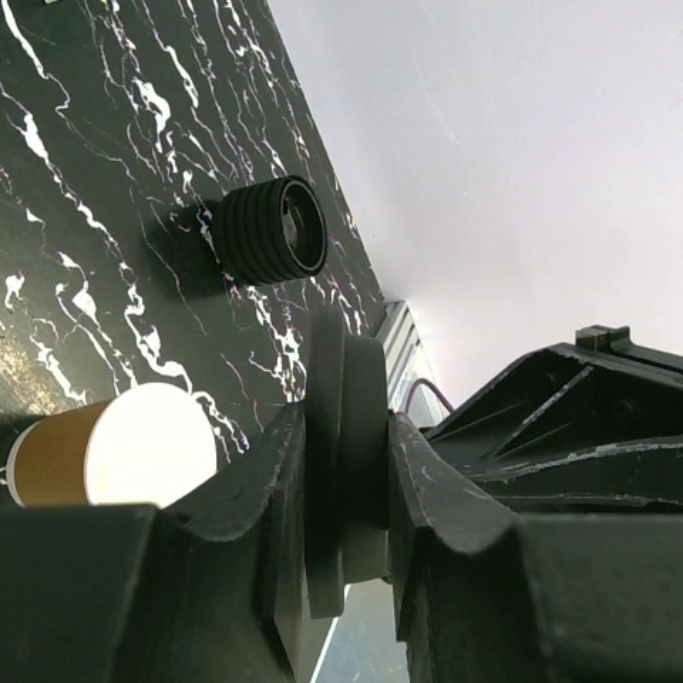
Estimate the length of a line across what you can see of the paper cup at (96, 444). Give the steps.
Physical span ≈ 11.4 cm
Edge pixels: (14, 444), (214, 444)
Span in pixels = 214 - 14 = 200 px
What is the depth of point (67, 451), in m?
0.277
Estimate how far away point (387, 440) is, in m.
0.131
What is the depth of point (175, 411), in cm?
31.4
